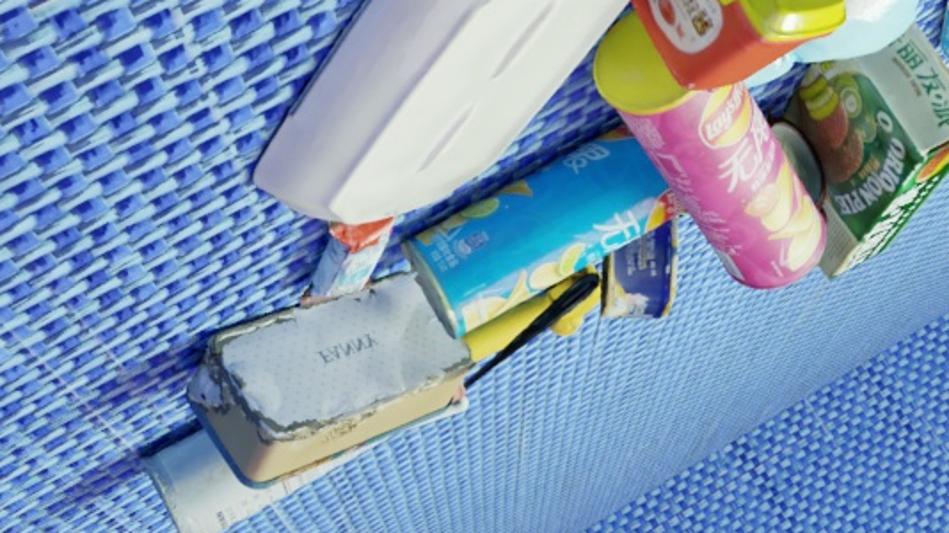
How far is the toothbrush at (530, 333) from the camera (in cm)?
121.2
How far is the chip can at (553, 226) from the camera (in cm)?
101.9
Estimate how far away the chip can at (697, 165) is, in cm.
94.0
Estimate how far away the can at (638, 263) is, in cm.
118.3
